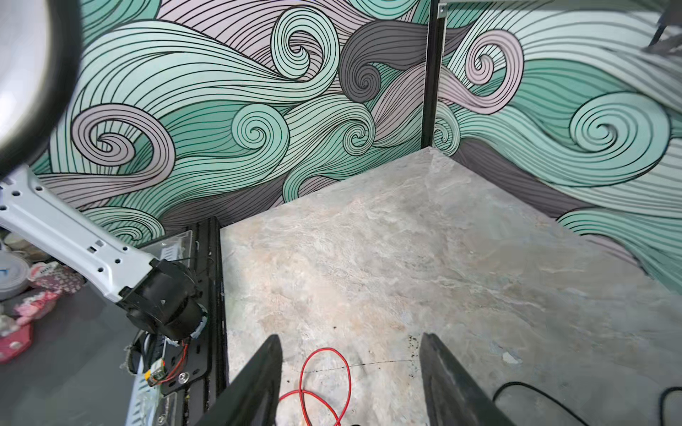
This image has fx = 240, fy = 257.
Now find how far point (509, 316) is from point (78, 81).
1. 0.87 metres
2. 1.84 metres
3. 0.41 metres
1
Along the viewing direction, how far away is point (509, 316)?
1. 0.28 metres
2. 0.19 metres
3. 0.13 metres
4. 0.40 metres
4
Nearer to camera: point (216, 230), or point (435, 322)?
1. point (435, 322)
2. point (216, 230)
1
